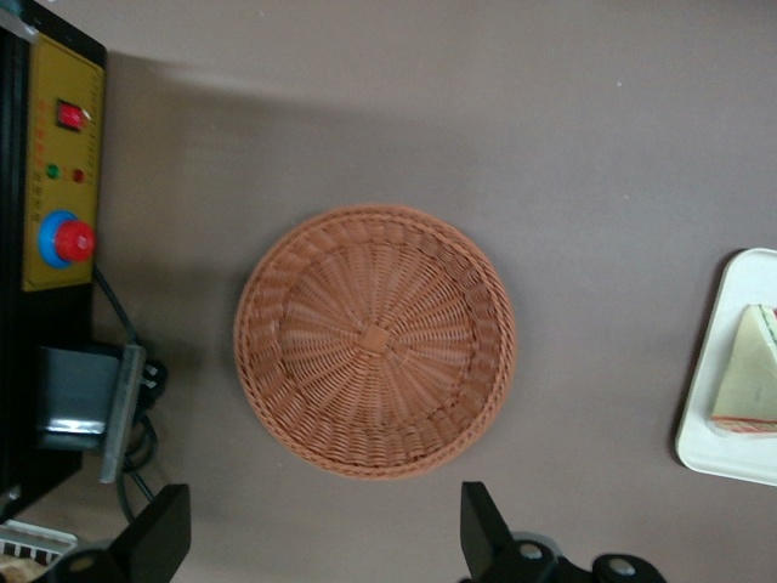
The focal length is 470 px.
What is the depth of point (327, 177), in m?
0.52
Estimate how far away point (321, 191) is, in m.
0.52
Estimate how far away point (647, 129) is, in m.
0.51
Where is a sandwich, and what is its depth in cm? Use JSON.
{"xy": [749, 384], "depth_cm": 51.0}
